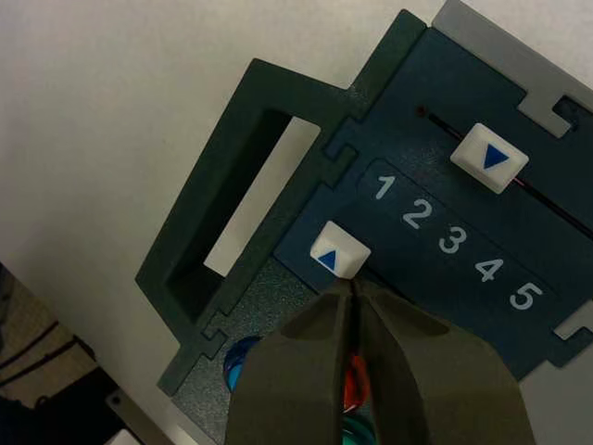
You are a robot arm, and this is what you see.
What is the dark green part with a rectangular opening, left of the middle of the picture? It looks like a carrying handle attached to the side of the board.
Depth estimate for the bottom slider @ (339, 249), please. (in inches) 5.5 in.
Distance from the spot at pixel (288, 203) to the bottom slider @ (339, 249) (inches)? 1.1 in.
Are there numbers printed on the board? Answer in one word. Yes
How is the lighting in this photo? The lighting is rather dim, with the corners of the picture looking darker.
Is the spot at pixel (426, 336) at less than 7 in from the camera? Yes.
